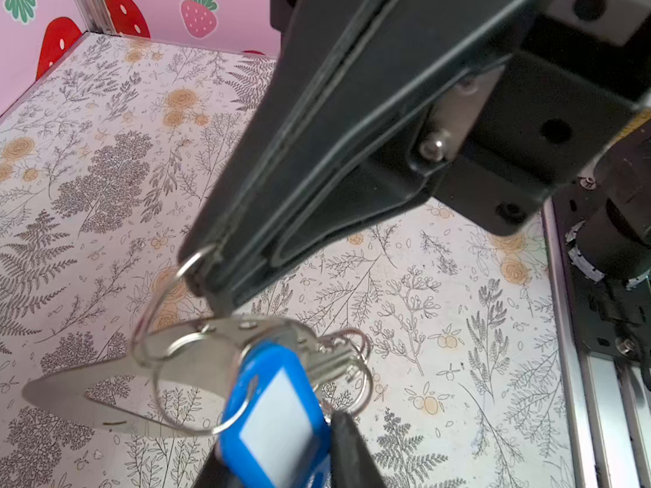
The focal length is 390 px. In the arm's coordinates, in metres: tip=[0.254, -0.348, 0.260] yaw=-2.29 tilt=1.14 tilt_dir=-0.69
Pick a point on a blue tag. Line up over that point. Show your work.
Blue tag: at (281, 437)
Where the gripper would land: (288, 434)
Offset right in the image ≈ 0.000 m
Offset up in the image ≈ -0.004 m
Image right, in the arm's axes = (cos(yaw), sin(yaw)) = (cos(-2.29), sin(-2.29)) = (-0.659, -0.752)
Image up, in the arm's axes = (-sin(yaw), cos(yaw)) = (0.752, -0.659)
Move = offset right × image right + offset up × image up = 0.000 × (-0.659, -0.752) + (-0.004) × (0.752, -0.659) = (-0.003, 0.003) m
Target = tip + move = (0.254, -0.348) + (-0.003, 0.003) = (0.251, -0.345) m
Length of the move = √((-0.003)² + 0.003²) = 0.004 m
Already lined up (within 0.02 m)? 0.004 < 0.02, so yes
